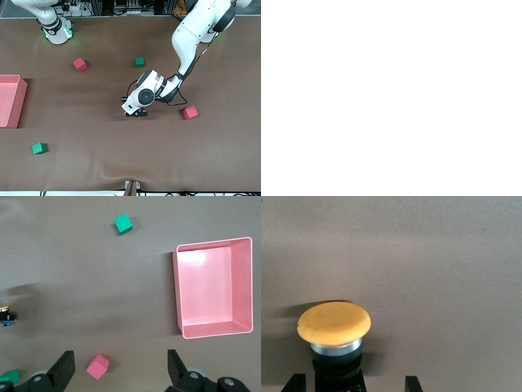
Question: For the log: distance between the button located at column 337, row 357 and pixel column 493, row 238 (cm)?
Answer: about 11.5 centimetres

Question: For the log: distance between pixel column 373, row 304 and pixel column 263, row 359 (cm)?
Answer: about 7.7 centimetres

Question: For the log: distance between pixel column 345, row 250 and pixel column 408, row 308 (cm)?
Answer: about 5.5 centimetres

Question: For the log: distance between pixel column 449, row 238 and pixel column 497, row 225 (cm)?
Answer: about 3.0 centimetres

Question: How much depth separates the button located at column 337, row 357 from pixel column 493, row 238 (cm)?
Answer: about 3.2 centimetres

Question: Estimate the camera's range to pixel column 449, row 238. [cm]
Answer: about 15.1 centimetres

